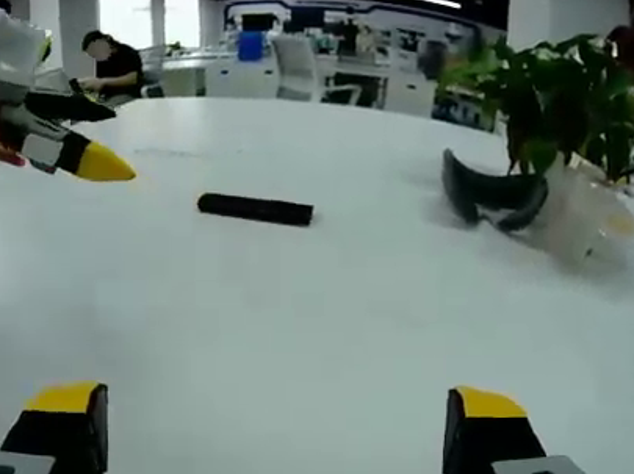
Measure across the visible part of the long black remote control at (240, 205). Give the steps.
Physical span ≈ 15.5 cm
Endpoints: (198, 200), (311, 216)
Span in the image = sqrt((311 - 198)^2 + (216 - 200)^2) = 114 px
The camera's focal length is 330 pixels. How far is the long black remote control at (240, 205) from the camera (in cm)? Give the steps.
Distance = focal length * physical span / span in the image = 330 * 15.5 / 114 = 44.9 cm
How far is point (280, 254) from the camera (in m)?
0.358
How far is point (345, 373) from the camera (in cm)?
23.1
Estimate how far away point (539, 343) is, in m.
0.232
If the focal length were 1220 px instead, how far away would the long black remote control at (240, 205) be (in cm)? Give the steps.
Distance = focal length * physical span / span in the image = 1220 * 15.5 / 114 = 165.9 cm
